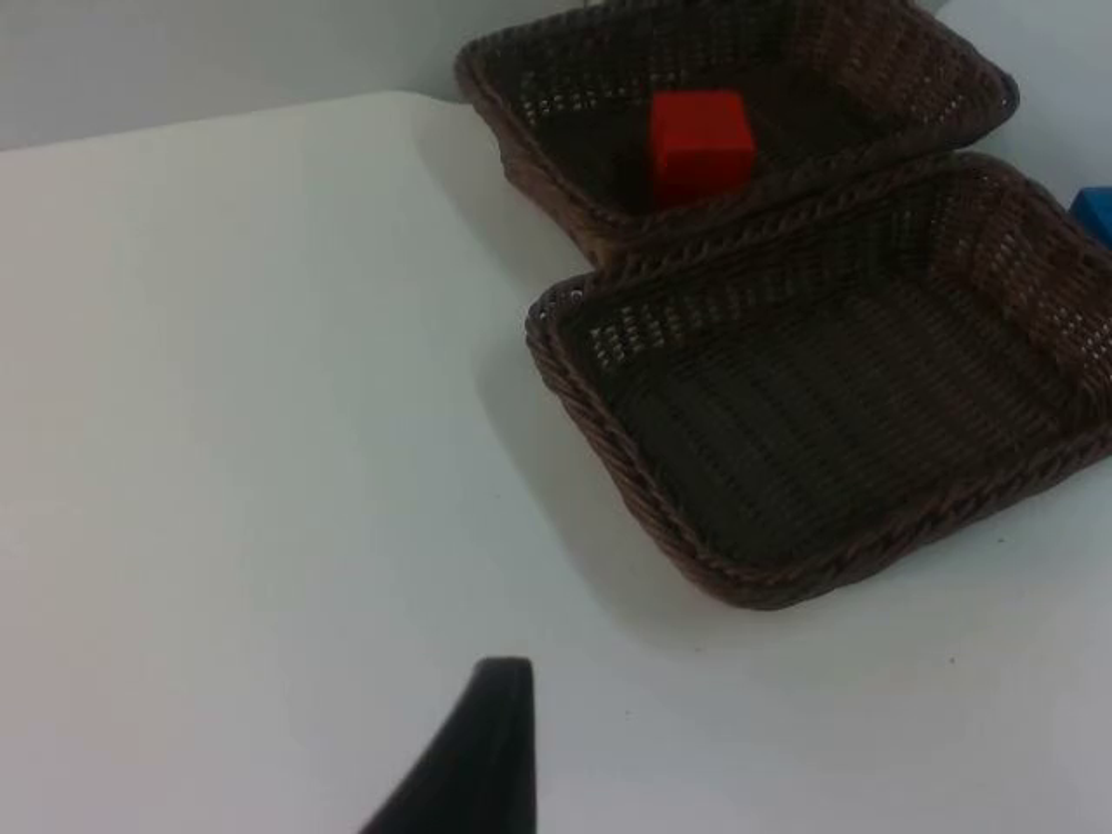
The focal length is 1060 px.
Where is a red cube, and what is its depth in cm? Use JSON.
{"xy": [701, 145], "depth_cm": 57.0}
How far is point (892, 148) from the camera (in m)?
0.57
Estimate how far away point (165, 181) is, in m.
0.64
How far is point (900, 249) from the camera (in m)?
0.59
